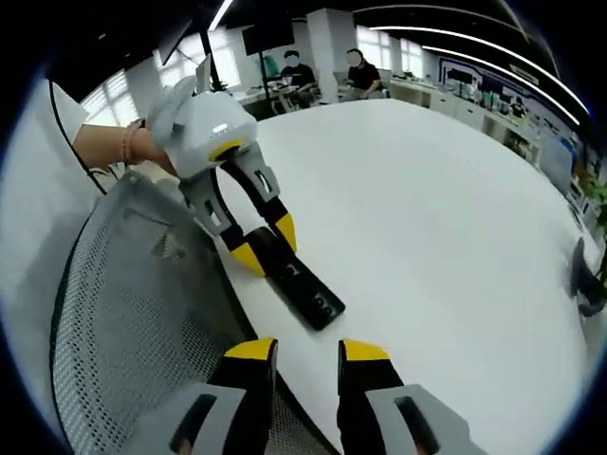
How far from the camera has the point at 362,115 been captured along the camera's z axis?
61.8 cm

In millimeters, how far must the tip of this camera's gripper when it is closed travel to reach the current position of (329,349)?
65

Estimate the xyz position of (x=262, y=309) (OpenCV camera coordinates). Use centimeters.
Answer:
(-4.7, 7.4, 20.6)

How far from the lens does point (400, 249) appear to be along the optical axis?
232 mm

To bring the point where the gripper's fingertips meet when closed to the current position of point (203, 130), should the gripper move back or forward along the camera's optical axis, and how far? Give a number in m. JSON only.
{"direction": "back", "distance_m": 0.025}

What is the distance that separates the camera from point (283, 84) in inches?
71.20

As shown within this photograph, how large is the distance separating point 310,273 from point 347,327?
0.070 meters

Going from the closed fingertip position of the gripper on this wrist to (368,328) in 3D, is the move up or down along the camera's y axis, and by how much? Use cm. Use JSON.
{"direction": "down", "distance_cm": 3.1}

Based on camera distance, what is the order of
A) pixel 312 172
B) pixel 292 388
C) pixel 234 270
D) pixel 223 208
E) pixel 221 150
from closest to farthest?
pixel 221 150 < pixel 292 388 < pixel 223 208 < pixel 234 270 < pixel 312 172

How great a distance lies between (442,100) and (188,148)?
2.542 metres

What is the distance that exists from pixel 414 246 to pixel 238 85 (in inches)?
143.07

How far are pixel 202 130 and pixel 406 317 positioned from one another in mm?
241

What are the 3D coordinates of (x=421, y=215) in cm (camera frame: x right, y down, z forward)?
(17.6, -3.9, 26.4)

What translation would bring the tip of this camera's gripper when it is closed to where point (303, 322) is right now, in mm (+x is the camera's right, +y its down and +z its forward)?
(-12, 27, 63)

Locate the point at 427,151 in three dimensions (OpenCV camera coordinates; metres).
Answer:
(0.309, -0.228, 0.398)

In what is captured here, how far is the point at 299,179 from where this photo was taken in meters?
0.357

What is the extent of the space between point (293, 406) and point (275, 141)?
22.38 inches

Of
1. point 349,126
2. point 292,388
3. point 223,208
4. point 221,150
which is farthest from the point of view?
point 349,126

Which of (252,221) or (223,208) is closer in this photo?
(223,208)

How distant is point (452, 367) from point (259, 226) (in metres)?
0.309

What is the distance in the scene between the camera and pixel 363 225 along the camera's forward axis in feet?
0.870

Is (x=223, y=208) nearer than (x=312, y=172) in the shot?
Yes

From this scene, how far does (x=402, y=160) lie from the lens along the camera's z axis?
1.218 ft

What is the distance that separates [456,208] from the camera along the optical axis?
26.5 centimetres

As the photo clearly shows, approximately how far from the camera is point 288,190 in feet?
1.108

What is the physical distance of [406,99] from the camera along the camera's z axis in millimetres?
2182

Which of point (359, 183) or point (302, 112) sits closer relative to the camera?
point (359, 183)
